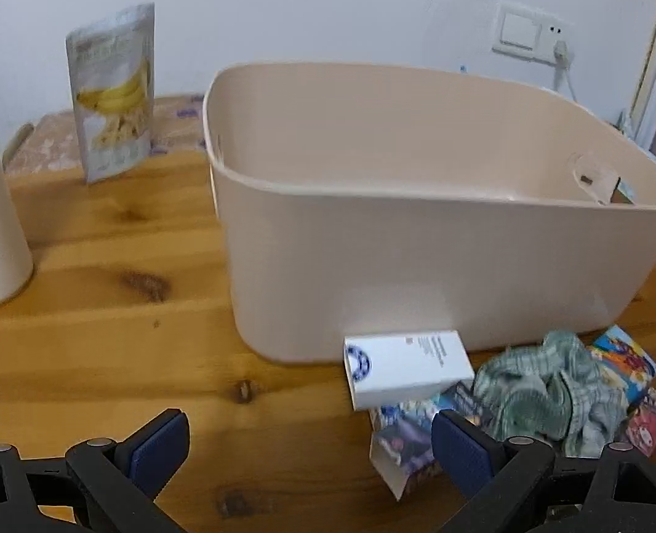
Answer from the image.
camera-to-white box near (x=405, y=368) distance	20.9 cm
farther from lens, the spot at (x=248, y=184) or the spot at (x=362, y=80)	The spot at (x=362, y=80)
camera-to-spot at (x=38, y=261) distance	30.0 cm
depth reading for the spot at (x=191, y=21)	52.8 cm
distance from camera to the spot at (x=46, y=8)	45.1 cm
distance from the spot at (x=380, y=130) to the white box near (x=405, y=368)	22.0 cm
